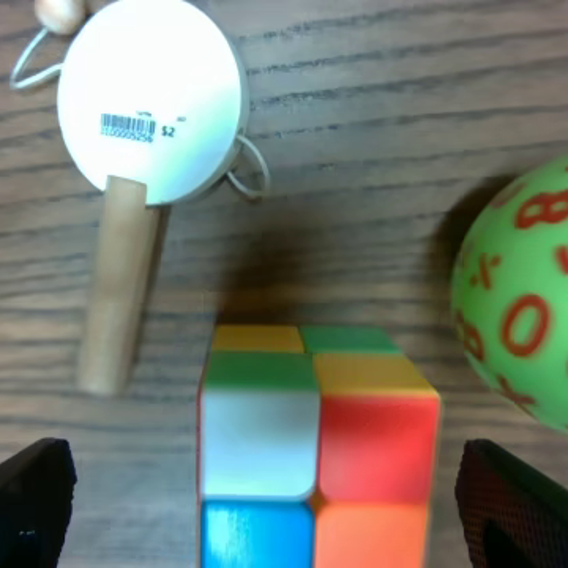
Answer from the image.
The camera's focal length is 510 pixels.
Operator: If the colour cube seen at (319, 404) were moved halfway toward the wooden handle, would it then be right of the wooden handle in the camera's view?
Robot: yes
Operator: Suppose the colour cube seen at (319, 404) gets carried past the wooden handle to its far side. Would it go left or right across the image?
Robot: left
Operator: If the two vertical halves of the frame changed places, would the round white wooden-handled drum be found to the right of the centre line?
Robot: yes
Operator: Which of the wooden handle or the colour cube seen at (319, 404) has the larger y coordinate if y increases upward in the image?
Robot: the wooden handle
